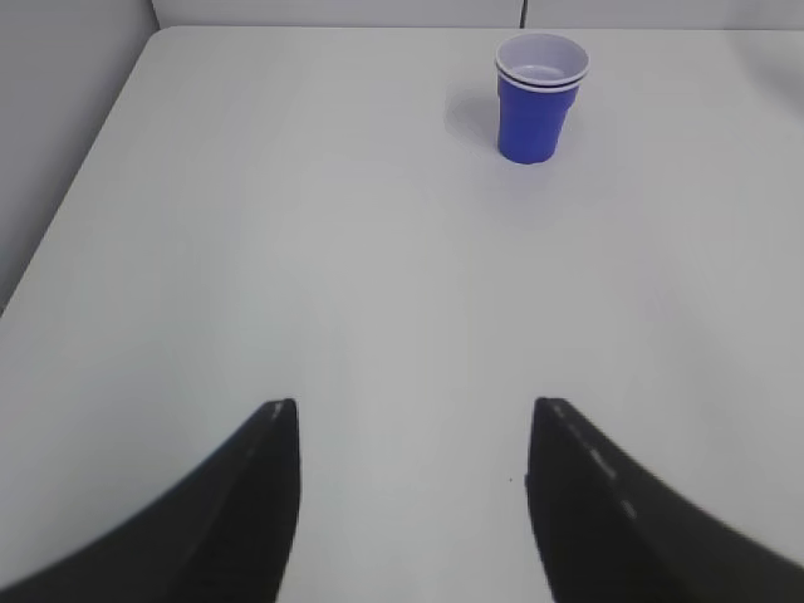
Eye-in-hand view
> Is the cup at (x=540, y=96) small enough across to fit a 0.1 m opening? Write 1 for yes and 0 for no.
1
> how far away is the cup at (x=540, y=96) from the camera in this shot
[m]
0.471 m
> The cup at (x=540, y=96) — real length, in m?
0.104 m
